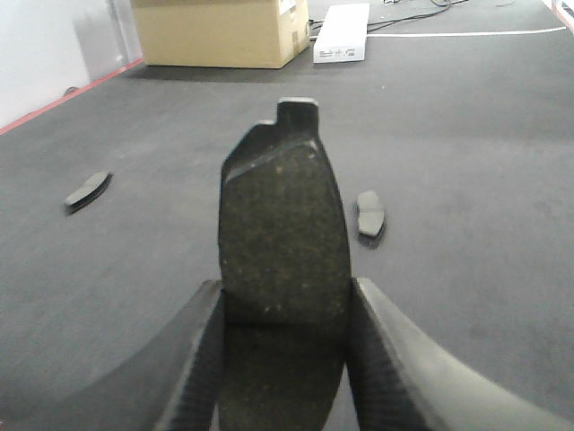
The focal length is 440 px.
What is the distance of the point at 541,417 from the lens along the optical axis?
0.222 feet

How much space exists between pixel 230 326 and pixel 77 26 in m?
1.41

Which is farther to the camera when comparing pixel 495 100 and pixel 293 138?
pixel 495 100

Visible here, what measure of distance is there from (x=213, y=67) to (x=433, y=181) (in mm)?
864

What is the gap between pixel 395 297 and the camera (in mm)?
477

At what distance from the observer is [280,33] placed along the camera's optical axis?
1194 mm

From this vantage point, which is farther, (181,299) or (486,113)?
(486,113)

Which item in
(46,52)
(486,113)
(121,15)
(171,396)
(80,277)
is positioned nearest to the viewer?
(171,396)

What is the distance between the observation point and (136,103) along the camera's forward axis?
3.629 feet

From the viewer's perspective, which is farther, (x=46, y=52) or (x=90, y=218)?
(x=46, y=52)

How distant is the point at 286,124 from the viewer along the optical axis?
11.4 centimetres

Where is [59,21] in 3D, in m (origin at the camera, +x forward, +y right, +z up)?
(1.216, -0.617, 0.490)

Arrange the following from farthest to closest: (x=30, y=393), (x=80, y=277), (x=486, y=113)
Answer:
(x=486, y=113)
(x=80, y=277)
(x=30, y=393)

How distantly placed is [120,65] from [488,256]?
4.343ft

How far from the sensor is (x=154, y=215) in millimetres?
655

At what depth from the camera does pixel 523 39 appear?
1260 millimetres

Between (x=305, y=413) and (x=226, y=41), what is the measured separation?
1246 mm

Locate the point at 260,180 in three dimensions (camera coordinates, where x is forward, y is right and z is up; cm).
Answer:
(11.0, -0.6, 0.5)

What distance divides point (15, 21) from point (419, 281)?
1.14 metres

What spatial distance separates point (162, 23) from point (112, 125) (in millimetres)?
450

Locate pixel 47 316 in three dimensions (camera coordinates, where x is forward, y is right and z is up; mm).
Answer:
(509, -273, -132)

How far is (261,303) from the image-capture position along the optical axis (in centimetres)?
11.6

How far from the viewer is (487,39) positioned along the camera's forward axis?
1.29 meters
